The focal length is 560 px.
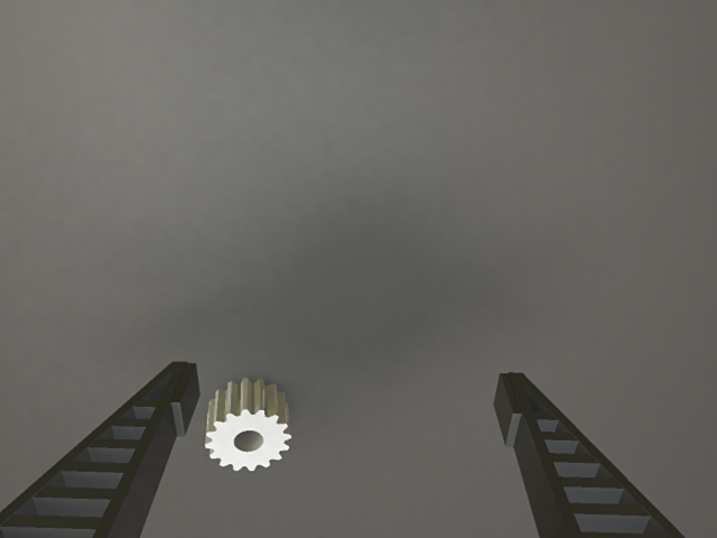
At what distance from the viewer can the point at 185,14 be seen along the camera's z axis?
13.2 centimetres

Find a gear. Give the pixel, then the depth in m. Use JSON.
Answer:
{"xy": [248, 414], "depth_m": 0.175}

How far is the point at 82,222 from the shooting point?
0.498 ft

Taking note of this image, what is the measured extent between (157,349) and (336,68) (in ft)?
0.329

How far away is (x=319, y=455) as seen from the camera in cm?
21.0

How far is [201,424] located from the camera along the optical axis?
19.3cm

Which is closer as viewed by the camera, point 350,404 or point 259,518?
point 350,404

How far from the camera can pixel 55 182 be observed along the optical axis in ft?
0.477

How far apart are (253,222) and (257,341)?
4.2 centimetres

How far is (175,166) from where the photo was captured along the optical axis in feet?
0.487

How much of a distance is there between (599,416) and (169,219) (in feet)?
0.589

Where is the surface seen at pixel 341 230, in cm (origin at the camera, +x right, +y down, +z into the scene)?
(-0.5, -1.1, 16.6)

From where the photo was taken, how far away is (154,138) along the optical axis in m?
0.144

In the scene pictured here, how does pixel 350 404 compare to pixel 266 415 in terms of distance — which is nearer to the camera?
pixel 266 415

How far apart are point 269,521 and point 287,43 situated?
0.178 metres

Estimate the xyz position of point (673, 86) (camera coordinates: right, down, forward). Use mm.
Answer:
(90, -52, 161)

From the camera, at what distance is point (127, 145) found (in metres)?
0.144

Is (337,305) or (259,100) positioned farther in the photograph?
(337,305)
